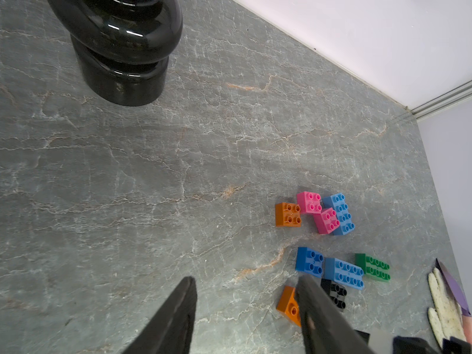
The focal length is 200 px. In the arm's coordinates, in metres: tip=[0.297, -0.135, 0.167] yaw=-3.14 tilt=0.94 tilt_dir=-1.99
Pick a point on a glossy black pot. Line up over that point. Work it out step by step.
Glossy black pot: at (120, 49)
Spot straight below the gripper: (176, 269)
Error right in the image ≈ -0.085 m
Error up in the image ≈ 0.168 m
Image right, in the arm's axes = (cos(yaw), sin(yaw)) = (cos(-3.14), sin(-3.14)) = (-1.000, -0.002)
Image up, in the arm's axes = (-sin(yaw), cos(yaw)) = (0.002, -1.000)
Move = error right · image right + error up · image up = -0.085 · (-1.000, -0.002) + 0.168 · (0.002, -1.000) = (0.085, -0.168) m
Target = tip + move = (0.297, -0.135) + (0.085, -0.168) = (0.382, -0.303) m
Length of the move = √(0.085² + (-0.168)²) = 0.188 m
Already lined up (within 0.02 m)? 0.188 ≥ 0.02, so no
